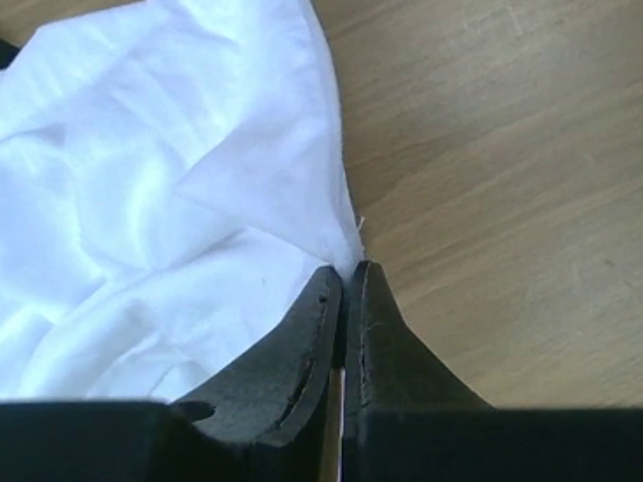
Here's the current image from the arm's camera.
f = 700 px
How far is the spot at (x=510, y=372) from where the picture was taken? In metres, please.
0.284 metres.
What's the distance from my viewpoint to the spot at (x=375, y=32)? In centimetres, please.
26.9 centimetres.
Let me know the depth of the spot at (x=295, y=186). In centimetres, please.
21.4 centimetres.
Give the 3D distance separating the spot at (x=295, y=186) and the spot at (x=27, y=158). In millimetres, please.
102 millimetres.
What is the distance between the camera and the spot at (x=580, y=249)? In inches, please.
10.7 inches.
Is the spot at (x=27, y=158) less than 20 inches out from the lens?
Yes.
